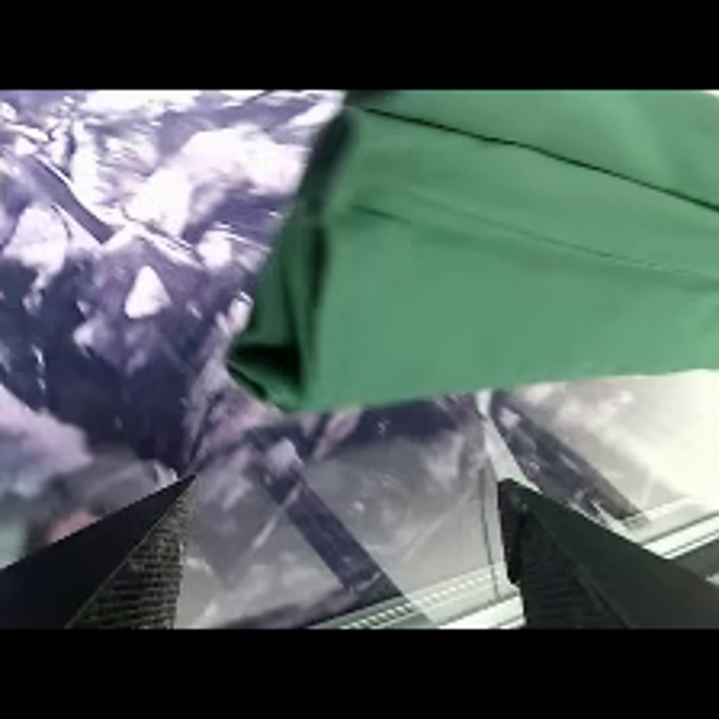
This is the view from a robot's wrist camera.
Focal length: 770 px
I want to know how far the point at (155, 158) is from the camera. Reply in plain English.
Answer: That's 25.0cm.
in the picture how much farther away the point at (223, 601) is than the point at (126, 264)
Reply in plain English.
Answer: It's 13.5cm deeper.
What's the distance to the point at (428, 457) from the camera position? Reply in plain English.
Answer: Estimated at 44.3cm.
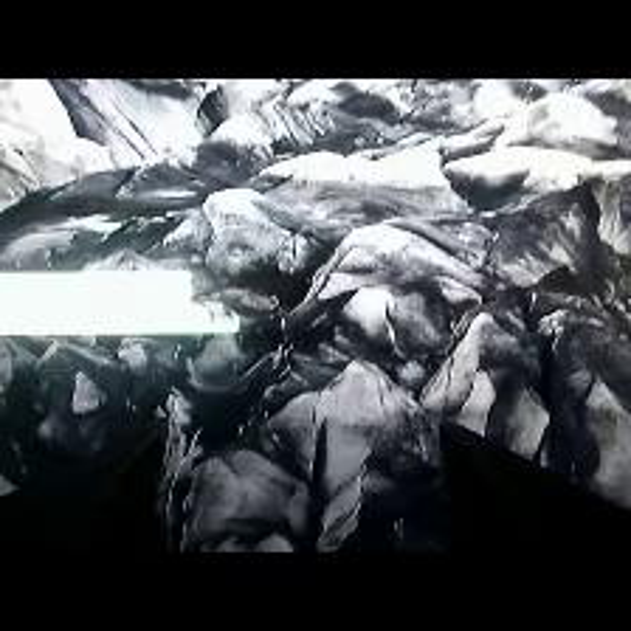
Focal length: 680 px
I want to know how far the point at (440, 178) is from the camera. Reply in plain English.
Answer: That's 30.0cm.
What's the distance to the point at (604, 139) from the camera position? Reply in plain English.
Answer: Estimated at 29.6cm.
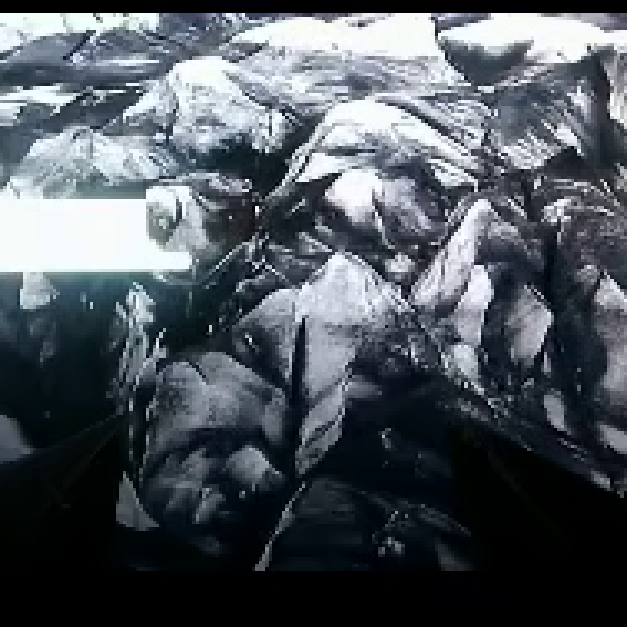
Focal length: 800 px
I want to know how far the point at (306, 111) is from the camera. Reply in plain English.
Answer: That's 32.0cm.
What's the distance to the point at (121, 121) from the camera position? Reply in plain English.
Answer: Estimated at 31.5cm.
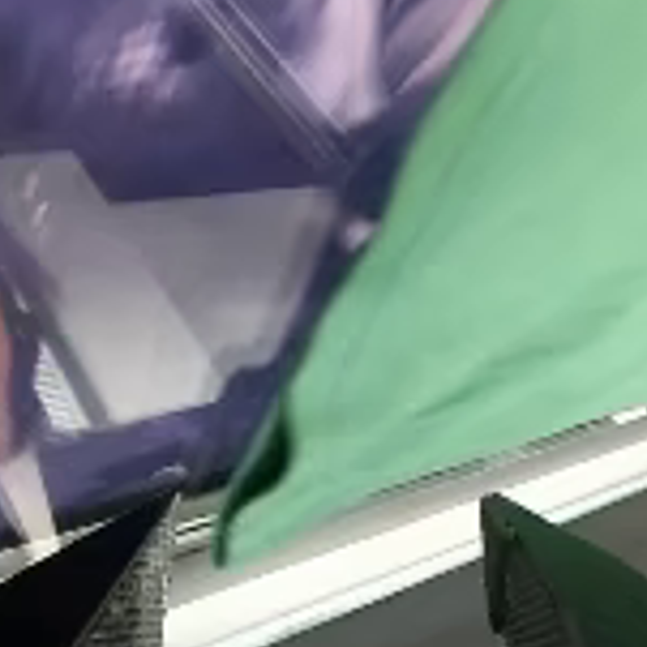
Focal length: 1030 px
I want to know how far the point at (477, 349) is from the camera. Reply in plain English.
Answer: That's 27.7cm.
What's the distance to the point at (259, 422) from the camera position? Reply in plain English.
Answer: Estimated at 24.3cm.
